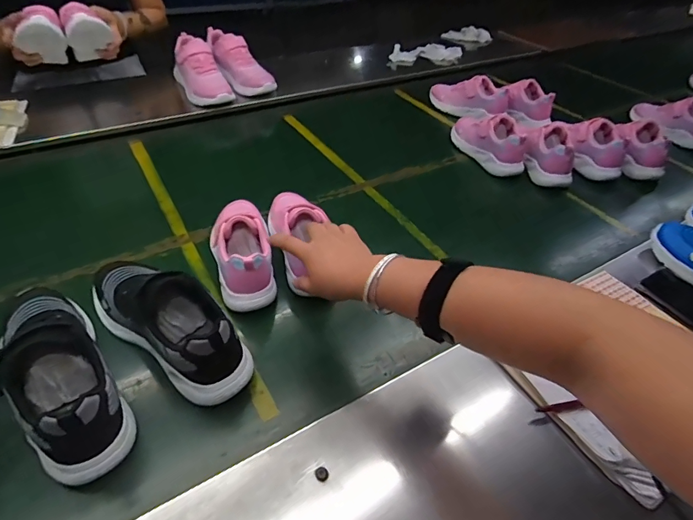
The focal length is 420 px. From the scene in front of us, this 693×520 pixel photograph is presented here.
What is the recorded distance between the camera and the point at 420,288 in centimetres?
37.1

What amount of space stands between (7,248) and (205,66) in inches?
22.96

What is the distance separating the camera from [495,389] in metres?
0.485

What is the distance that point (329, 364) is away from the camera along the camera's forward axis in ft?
2.091

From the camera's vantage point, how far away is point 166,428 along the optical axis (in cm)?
47.4

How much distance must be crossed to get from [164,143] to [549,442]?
1.038 m

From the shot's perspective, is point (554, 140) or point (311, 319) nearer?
point (311, 319)

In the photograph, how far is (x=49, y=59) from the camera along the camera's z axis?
2.897ft

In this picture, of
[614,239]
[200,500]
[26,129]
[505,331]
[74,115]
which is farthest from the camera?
[74,115]

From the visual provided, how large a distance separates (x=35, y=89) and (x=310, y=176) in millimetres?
745

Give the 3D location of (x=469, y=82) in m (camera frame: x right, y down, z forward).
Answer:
(0.293, -0.424, 1.004)

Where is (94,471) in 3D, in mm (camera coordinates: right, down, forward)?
(-238, 199, 394)

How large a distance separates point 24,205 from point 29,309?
538 mm

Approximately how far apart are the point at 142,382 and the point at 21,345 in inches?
5.36

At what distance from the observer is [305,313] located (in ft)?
2.104

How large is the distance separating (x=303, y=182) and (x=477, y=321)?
64.6 cm

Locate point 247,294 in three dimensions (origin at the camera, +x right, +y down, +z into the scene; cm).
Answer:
(-13.2, 4.6, 55.4)

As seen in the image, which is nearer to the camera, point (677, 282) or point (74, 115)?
point (677, 282)

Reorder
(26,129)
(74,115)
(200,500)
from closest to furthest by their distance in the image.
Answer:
(200,500) → (26,129) → (74,115)

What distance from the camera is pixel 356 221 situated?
88.2 centimetres

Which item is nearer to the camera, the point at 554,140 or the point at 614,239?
the point at 614,239

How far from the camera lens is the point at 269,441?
451 mm

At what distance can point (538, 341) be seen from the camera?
0.316m
